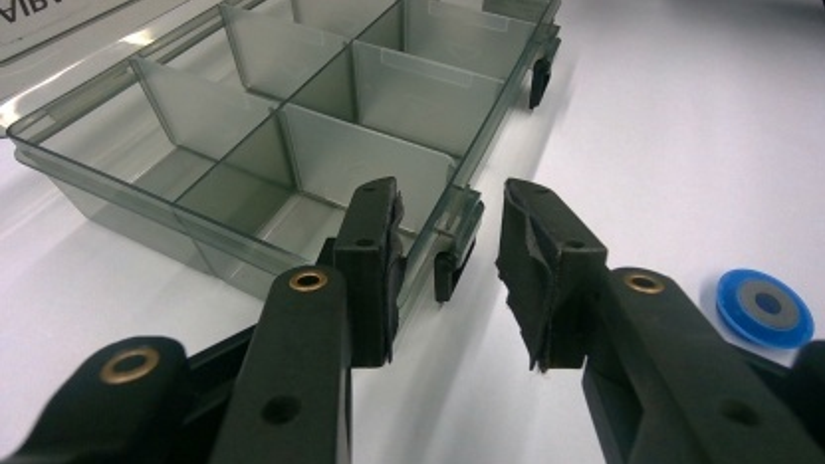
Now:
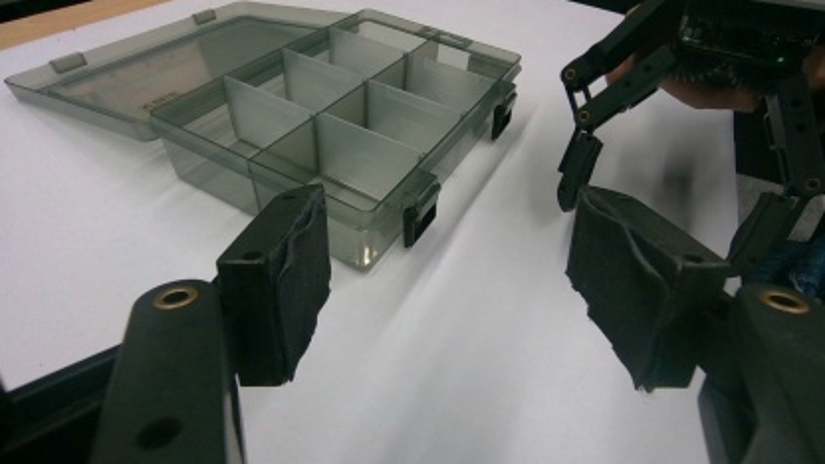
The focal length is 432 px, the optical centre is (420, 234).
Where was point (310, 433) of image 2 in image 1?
out of view
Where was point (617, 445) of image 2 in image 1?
out of view
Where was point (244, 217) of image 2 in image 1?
[194, 273]
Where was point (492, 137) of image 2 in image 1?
[531, 106]
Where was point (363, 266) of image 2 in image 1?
hidden
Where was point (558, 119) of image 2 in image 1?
[607, 69]
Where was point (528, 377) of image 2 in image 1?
out of view
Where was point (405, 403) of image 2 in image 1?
out of view
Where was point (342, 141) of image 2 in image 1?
[324, 145]
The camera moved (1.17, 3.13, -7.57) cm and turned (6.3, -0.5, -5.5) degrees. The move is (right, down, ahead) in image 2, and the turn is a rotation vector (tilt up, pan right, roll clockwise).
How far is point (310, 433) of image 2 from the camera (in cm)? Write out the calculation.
Same point in image 1: out of view, so can't triangulate
Estimated depth ≈ 15.3 cm
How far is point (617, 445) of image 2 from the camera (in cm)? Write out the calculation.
Same point in image 1: out of view, so can't triangulate
Estimated depth ≈ 16.1 cm
